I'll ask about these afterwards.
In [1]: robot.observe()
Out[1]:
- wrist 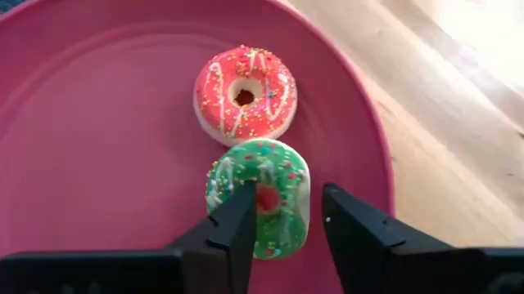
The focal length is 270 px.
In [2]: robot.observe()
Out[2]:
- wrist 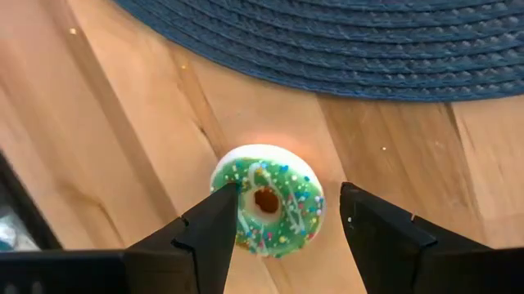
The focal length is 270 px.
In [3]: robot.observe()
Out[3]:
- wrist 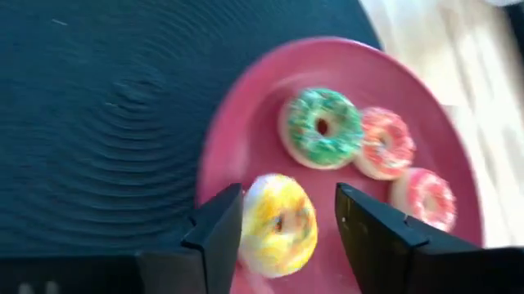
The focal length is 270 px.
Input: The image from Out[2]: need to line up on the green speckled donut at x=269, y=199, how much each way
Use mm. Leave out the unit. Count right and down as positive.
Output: -10, 2
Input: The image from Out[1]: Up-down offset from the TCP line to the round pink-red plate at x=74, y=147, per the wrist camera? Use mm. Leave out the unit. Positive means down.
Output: -13
